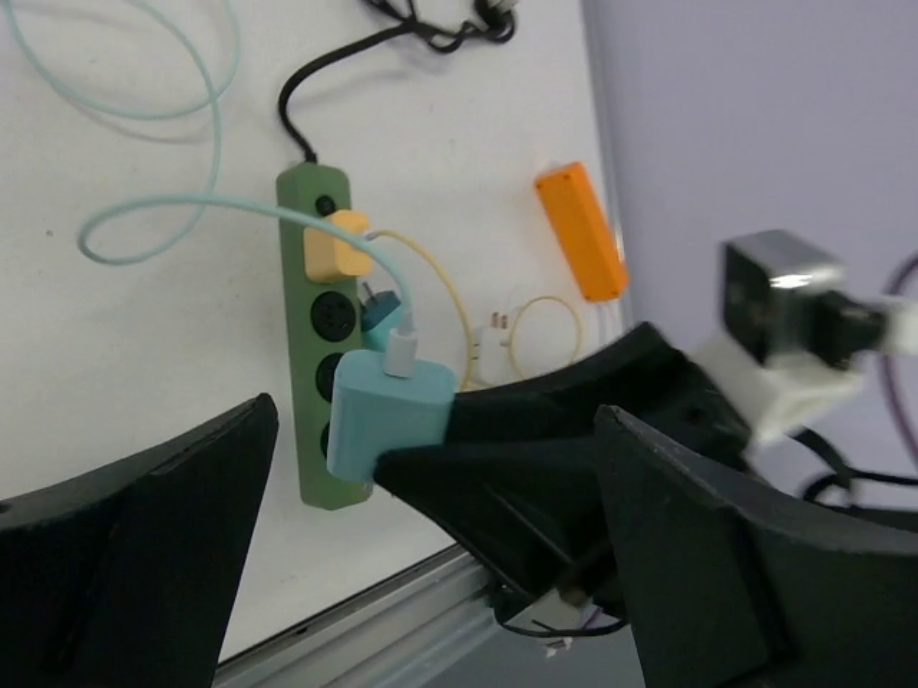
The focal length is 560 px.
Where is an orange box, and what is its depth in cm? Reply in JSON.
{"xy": [571, 207], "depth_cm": 61.1}
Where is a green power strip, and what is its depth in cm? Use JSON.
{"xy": [323, 311], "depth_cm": 39.9}
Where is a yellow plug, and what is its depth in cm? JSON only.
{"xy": [333, 261], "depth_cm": 36.3}
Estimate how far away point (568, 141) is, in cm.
67.5
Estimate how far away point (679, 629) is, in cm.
9.2
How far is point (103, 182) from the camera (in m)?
0.33
